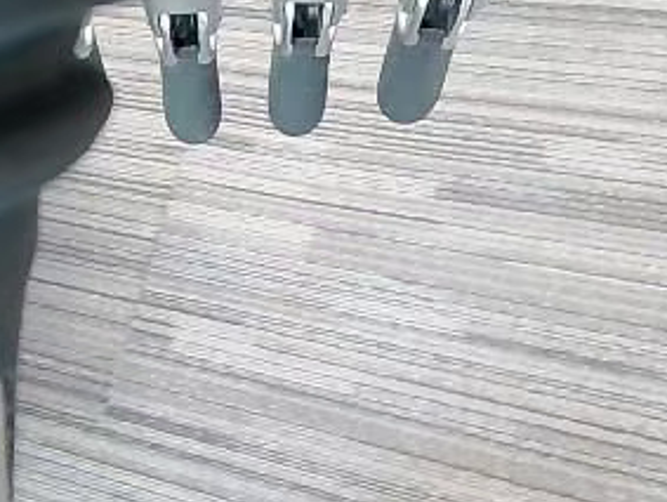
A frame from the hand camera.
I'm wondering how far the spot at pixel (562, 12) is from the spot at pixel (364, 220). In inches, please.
Approximately 8.9 inches

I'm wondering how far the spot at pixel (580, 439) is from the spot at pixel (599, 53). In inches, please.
Approximately 11.9 inches

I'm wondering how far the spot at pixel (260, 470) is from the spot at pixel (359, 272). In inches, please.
Approximately 6.9 inches

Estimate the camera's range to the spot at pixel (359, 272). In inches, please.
Approximately 24.1 inches

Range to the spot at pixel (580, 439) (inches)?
Approximately 22.3 inches

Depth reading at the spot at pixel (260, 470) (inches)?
Approximately 22.1 inches

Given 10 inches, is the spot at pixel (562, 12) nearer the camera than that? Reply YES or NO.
NO

